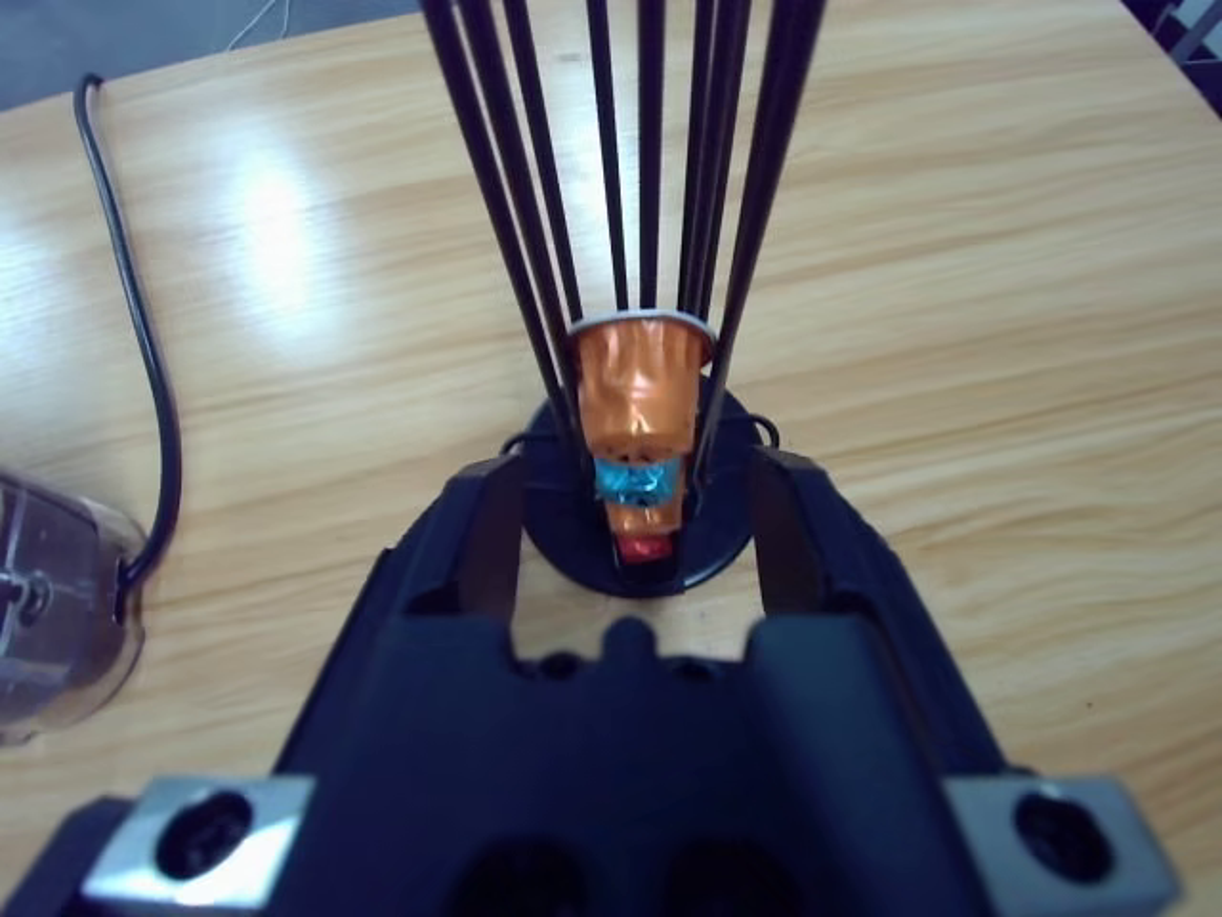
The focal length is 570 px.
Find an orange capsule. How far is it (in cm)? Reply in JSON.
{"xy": [638, 394], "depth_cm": 11.6}
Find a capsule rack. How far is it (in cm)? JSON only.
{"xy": [554, 501], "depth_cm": 24.0}
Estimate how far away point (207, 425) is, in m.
0.266
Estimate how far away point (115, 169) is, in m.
0.327
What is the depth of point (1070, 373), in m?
0.264
